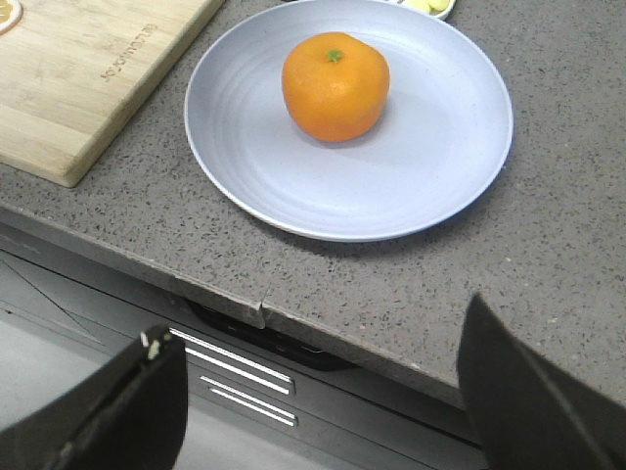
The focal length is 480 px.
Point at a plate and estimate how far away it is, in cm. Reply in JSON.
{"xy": [435, 149], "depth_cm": 34.9}
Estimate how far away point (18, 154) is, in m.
0.331
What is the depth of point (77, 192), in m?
0.333
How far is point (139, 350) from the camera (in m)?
0.097
